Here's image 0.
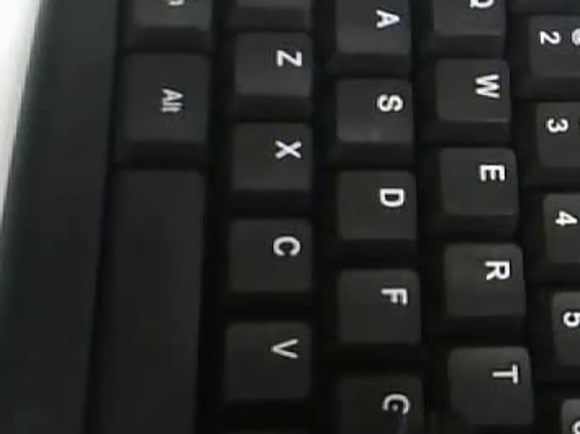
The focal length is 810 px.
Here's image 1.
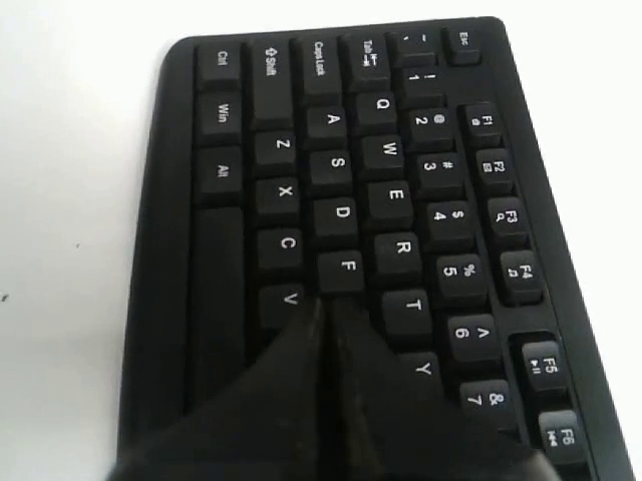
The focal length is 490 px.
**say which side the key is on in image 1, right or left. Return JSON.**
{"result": "left"}

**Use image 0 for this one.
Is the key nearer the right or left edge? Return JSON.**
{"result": "left"}

